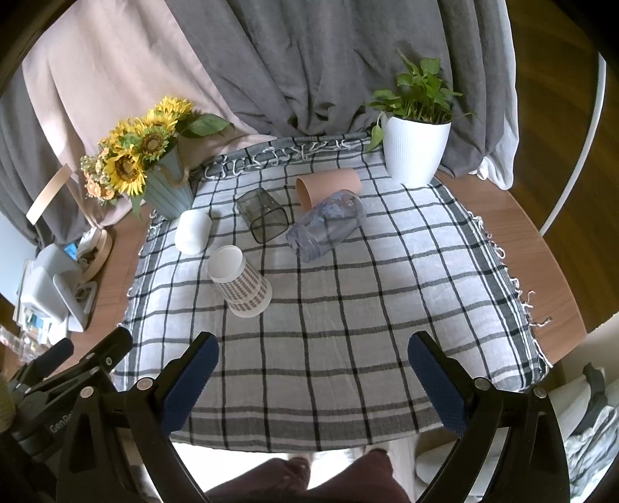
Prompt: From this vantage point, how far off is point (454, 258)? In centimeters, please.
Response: 34.2 centimeters

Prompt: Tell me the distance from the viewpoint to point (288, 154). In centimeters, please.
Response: 55.2 centimeters

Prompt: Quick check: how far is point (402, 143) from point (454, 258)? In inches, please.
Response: 8.9 inches

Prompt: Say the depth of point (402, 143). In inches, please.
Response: 14.8 inches

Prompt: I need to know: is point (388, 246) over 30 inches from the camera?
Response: No

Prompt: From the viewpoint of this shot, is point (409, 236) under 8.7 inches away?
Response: No

